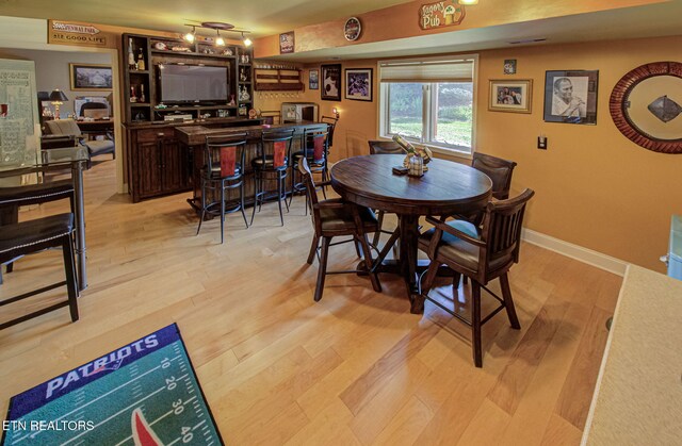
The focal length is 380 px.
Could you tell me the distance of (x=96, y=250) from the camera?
3.60 meters

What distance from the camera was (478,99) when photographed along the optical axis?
414 cm

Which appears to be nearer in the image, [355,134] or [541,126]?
[541,126]

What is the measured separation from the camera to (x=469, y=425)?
180 cm

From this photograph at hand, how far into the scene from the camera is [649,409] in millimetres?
677

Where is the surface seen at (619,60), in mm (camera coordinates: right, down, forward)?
(2237, -1309, 3053)

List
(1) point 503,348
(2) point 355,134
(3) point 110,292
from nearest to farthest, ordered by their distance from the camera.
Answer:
(1) point 503,348 < (3) point 110,292 < (2) point 355,134

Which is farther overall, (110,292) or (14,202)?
(110,292)

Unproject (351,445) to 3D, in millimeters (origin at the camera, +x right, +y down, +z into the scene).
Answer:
(45, 993, 1694)

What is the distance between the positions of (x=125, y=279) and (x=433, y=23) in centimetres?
324

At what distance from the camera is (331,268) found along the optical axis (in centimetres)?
332

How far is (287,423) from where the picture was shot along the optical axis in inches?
70.9

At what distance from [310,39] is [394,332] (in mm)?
3655

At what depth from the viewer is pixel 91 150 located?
281 inches

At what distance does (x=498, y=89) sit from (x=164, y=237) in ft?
12.4

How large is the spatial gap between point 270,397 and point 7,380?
141 cm

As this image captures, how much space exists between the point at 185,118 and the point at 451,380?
16.8 feet

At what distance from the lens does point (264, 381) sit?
6.72ft

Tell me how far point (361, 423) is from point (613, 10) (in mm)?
2544

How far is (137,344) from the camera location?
2303 mm

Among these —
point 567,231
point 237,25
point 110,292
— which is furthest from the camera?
point 237,25

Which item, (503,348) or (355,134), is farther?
(355,134)

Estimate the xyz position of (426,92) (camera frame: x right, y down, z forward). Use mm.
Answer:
(1100, -1681, 4875)
